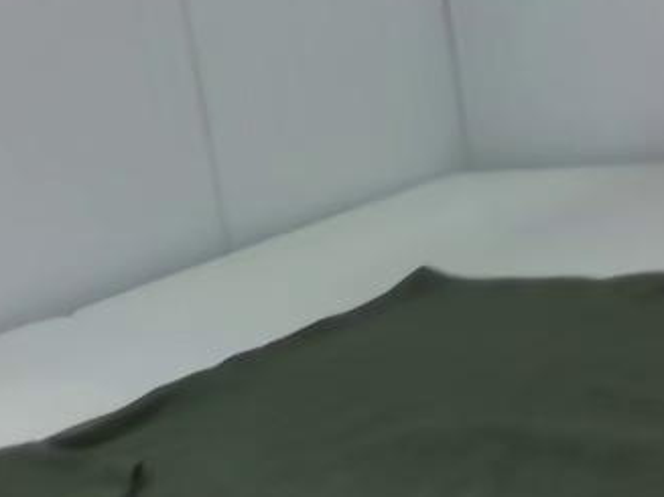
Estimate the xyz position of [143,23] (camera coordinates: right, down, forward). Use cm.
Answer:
(-17.9, -21.4, 115.6)

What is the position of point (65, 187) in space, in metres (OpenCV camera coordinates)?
(-0.241, -0.055, 1.103)

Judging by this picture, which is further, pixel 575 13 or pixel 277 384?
pixel 575 13

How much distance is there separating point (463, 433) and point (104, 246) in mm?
599

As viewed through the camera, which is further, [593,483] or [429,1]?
[429,1]

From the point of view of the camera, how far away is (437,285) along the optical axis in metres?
0.927

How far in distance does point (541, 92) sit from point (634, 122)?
0.389 feet

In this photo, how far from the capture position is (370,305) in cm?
89.7

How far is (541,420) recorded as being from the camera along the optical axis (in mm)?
613

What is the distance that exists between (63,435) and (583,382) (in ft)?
0.949

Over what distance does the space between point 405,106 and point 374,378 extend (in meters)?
0.735

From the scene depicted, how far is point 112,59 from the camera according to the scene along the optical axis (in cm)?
113.3

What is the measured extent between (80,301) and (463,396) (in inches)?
21.41

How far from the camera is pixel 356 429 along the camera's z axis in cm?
64.3

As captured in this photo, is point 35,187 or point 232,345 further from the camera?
point 35,187

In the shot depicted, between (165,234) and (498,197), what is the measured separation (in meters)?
0.345

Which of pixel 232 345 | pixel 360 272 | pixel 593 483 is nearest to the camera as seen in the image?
pixel 593 483

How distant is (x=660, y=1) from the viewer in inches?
49.70

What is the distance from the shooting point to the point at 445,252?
1.046m

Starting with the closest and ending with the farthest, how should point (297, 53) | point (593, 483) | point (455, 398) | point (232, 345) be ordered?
point (593, 483) < point (455, 398) < point (232, 345) < point (297, 53)

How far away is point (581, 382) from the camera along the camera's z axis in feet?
2.166

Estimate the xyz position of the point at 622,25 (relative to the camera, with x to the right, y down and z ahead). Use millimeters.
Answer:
(300, -232, 1299)

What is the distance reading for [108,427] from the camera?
69.7 cm
